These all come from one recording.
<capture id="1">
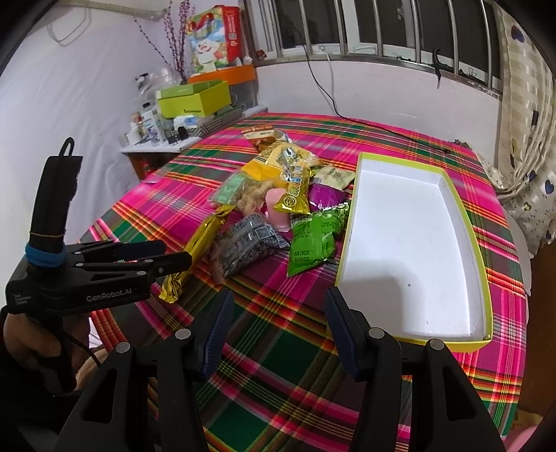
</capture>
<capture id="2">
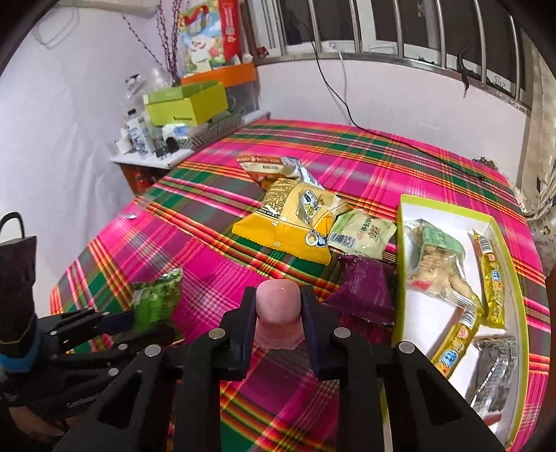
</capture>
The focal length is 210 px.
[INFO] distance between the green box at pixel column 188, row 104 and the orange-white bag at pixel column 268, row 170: 436 millimetres.
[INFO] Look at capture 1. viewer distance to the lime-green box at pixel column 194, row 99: 563 millimetres.
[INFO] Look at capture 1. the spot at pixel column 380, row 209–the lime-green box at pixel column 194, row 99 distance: 661 millimetres.
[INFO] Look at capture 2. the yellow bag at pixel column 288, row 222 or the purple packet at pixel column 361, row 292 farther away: The yellow bag.
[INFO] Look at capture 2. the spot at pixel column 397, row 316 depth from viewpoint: 143 millimetres.
